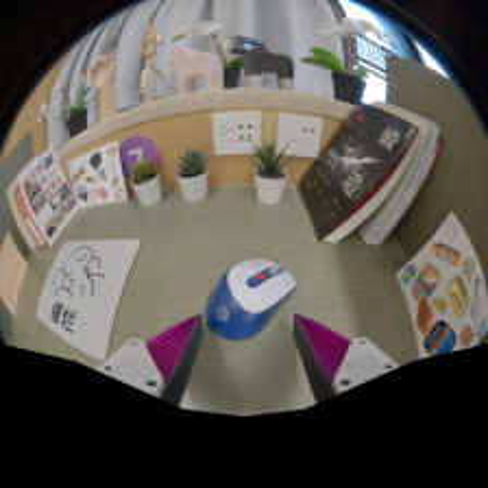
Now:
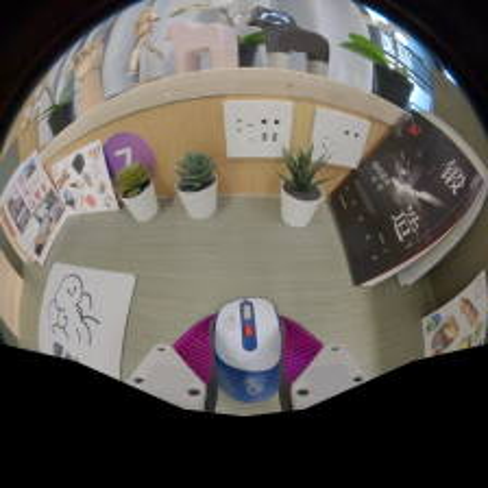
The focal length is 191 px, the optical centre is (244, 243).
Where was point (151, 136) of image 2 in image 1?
[159, 139]
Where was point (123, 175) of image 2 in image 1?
[136, 167]
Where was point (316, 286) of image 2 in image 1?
[285, 241]
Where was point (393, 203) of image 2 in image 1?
[343, 173]
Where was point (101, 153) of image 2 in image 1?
[117, 152]
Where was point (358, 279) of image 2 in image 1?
[321, 236]
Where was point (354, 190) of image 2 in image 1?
[315, 174]
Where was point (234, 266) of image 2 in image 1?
[219, 229]
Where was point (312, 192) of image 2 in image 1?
[278, 174]
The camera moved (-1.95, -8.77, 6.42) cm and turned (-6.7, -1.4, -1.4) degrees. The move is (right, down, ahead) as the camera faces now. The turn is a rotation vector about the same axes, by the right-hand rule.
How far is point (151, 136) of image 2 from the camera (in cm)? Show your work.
In image 1: (159, 139)
Lens distortion: too large to triangulate
Estimated depth ≈ 22.6 cm
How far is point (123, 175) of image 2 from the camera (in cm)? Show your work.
In image 1: (136, 167)
Lens distortion: too large to triangulate
Estimated depth ≈ 23.1 cm
